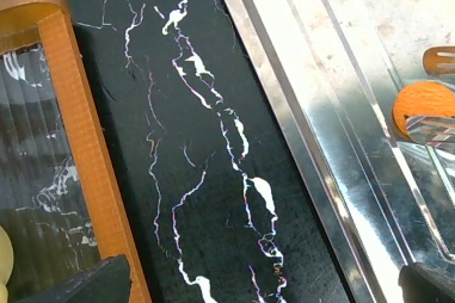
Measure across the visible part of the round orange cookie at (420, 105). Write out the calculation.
Real size ≈ 4.1 cm
Edges: (393, 115), (453, 94)
Apparent size = sqrt((453 - 393)^2 + (115 - 94)^2) = 64 px
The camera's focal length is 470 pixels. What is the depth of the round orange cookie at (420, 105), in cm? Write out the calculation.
Distance from the camera = focal length * real size / apparent size = 470 * 4.1 / 64 = 30.1 cm
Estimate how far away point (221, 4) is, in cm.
32.4
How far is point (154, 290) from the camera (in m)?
0.29
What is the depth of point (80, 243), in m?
0.30
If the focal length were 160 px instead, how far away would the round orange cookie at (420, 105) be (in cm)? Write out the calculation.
Distance from the camera = focal length * real size / apparent size = 160 * 4.1 / 64 = 10.2 cm
